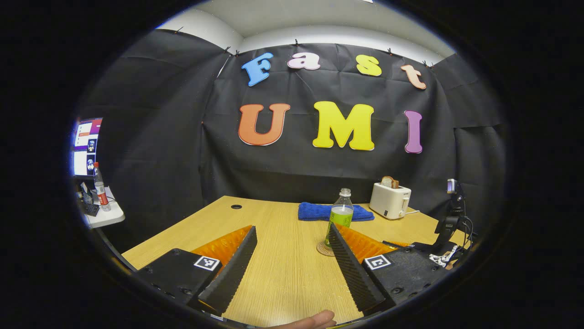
estimated 3D distance, the spot at <316, 156> to the spot at <216, 235> = 584 millimetres.
the spot at <287, 260> camera depth = 287 millimetres.
the spot at <316, 156> camera range = 720 millimetres.
the spot at <308, 257> vs the spot at <229, 215> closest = The spot at <308, 257>.
distance camera to the spot at <405, 233> = 362 millimetres.
range to the spot at <216, 235> = 360 millimetres.
